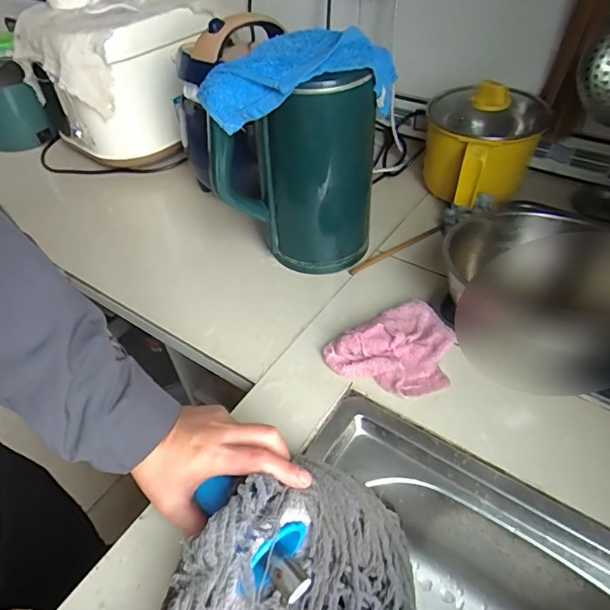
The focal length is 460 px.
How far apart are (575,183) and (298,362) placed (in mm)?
558

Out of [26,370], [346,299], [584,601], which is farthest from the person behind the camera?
[346,299]

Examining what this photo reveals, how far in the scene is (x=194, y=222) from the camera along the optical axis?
2.541 ft

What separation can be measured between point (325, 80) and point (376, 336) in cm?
26.9

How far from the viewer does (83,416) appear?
0.350 meters

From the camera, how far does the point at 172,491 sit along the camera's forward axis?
368 millimetres

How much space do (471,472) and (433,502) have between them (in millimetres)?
56

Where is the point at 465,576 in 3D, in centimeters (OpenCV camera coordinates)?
(18.4, 31.1, 52.0)

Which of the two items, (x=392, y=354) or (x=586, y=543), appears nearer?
(x=586, y=543)

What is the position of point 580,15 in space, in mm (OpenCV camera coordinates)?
(442, -464, 742)

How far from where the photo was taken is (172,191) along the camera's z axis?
2.686 feet

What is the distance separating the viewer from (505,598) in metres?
0.500

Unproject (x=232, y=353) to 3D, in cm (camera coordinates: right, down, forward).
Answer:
(-8.5, 5.7, 53.5)

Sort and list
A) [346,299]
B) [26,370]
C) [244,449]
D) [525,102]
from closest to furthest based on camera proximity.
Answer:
[26,370] < [244,449] < [346,299] < [525,102]

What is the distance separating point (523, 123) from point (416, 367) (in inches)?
17.35

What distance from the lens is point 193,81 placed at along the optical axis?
0.598 m

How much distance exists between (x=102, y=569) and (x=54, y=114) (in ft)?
2.461

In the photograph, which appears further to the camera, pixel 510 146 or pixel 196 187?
pixel 196 187

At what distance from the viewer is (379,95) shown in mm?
490

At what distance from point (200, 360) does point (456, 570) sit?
15.27 inches

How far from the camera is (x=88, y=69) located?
0.684 meters

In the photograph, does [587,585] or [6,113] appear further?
[6,113]

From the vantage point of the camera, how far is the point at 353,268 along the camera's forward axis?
627 mm
